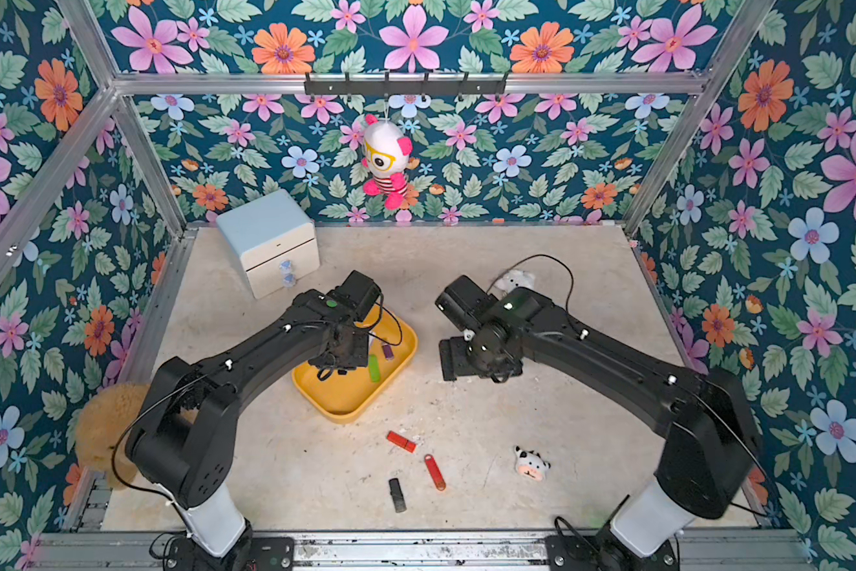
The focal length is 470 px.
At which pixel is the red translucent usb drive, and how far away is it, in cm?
(436, 473), 84.4 cm
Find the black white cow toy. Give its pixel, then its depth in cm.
(531, 463), 82.9 cm
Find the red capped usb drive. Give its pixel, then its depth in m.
(410, 447), 0.872 m
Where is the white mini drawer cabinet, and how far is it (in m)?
(266, 231), 1.002 m
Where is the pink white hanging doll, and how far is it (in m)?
(388, 160), 0.990 m
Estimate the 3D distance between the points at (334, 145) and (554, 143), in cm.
50.7
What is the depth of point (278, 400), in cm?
93.5
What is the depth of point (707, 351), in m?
0.993
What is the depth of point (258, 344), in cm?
55.0
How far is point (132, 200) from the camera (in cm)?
107.4
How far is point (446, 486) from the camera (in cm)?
83.0
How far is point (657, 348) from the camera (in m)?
1.011
